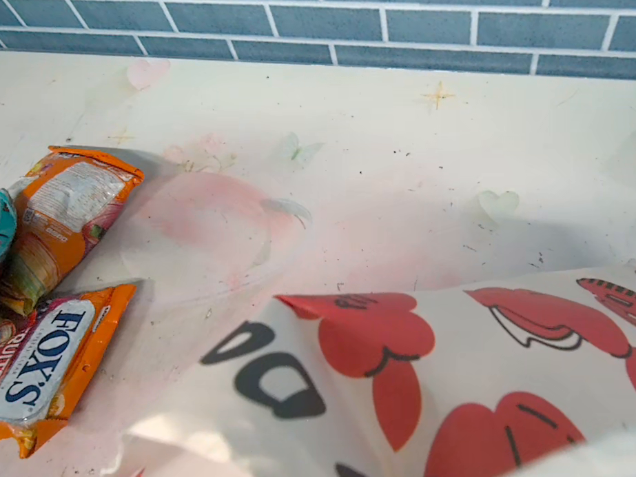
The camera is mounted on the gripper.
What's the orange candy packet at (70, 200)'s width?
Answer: Around 9.0 cm, I'd say.
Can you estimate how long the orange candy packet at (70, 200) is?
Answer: 13.3 cm or so.
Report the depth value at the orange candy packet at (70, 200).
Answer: Its depth is about 39.3 cm.
